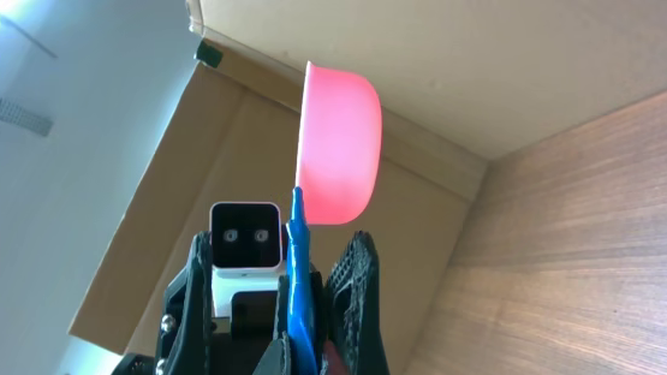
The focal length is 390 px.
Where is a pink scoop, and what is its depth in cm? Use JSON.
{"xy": [339, 137], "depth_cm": 14.7}
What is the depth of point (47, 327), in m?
2.11
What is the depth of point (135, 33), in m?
2.23
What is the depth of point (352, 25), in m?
0.69
